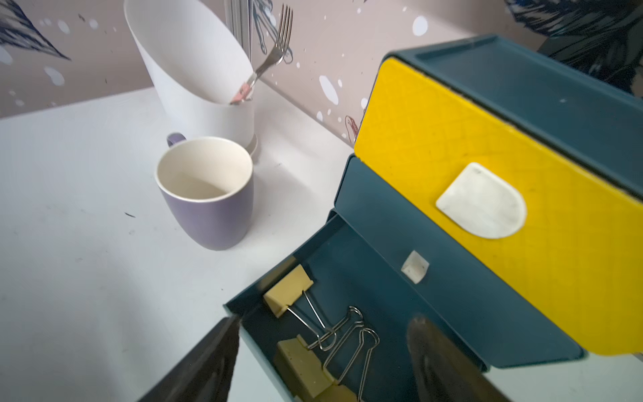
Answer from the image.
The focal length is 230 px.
If someone looks at this photo as it is, which side, right or left, should they search for the yellow top drawer at pixel (570, 261)?
right
Where should a robot be, right or left of the yellow top drawer at pixel (570, 261), to pull it away from the side edge of the picture it's nearest?
left
Stitching this image onto the left end of a panorama, would the purple cup sit nearer the stitch line than the far edge?
no
